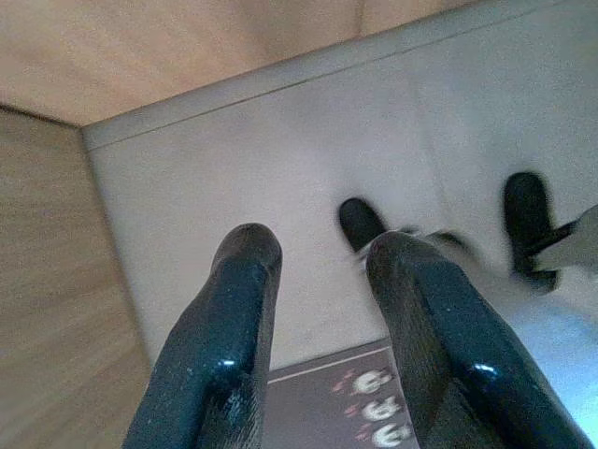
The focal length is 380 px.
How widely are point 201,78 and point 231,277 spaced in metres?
0.596

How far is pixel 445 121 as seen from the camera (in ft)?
2.051

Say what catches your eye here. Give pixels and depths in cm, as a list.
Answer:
- pale floor (280, 151): 65.0 cm

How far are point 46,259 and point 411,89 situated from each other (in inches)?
24.05

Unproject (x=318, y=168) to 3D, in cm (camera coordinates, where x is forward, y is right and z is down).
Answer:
(64.7, 3.1, -9.8)

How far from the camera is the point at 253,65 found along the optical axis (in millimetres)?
598

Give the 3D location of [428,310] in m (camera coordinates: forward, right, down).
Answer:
(0.065, 0.022, 0.014)

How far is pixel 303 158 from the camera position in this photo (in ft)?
2.128

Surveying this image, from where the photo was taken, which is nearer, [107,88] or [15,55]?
[15,55]

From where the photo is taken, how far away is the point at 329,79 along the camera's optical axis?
0.627m

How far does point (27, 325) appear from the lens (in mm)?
462

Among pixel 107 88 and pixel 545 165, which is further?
pixel 545 165

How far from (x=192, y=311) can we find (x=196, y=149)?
0.635 metres

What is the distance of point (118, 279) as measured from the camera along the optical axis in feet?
2.197

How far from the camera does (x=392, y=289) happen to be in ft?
0.280

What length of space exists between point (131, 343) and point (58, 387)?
0.571ft

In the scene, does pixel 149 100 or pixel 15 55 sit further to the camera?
pixel 149 100

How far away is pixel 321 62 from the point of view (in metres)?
0.624
